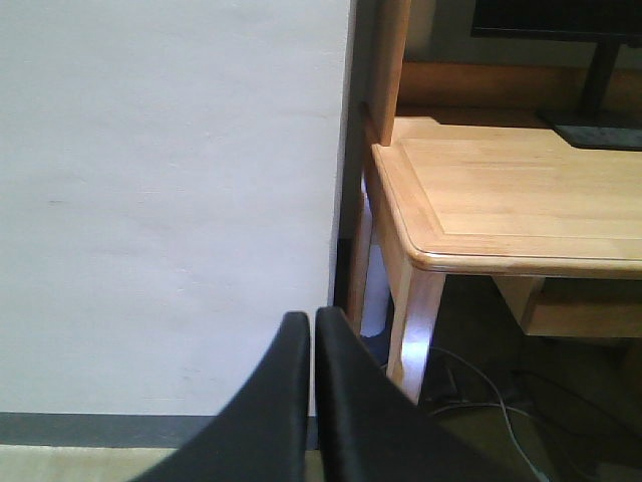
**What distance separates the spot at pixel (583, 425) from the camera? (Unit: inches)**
approximately 48.7 in

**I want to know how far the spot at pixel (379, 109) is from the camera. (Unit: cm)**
approximately 78.9 cm

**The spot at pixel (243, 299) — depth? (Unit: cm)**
approximately 91.0 cm

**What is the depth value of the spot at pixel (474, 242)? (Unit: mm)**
approximately 543 mm

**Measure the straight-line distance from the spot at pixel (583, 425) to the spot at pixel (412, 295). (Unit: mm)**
approximately 962 mm

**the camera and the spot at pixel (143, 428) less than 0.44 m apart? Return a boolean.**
false

